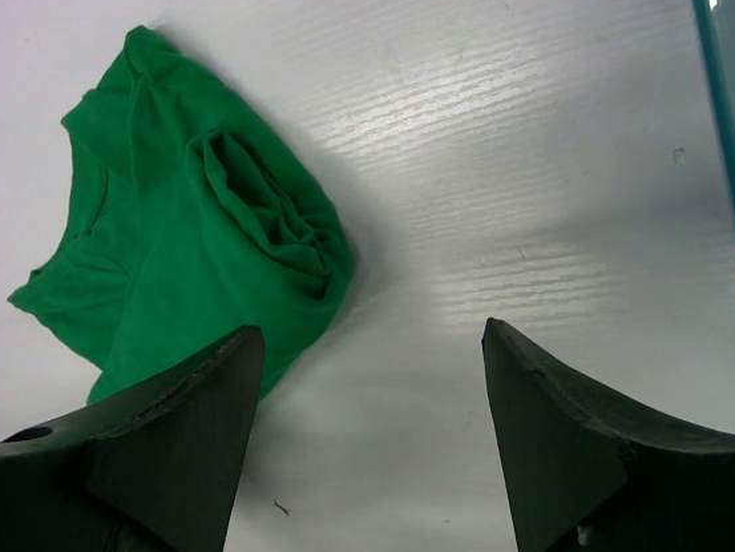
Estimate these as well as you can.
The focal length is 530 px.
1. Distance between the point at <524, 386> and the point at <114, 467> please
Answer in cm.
7.4cm
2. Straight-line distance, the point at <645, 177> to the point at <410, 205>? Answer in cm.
8.9cm
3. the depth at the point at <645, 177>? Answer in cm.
17.0cm
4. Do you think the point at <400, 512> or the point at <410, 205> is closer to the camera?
The point at <410, 205>
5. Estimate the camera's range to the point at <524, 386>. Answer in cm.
10.5cm
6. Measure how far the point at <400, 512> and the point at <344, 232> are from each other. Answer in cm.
15.7cm
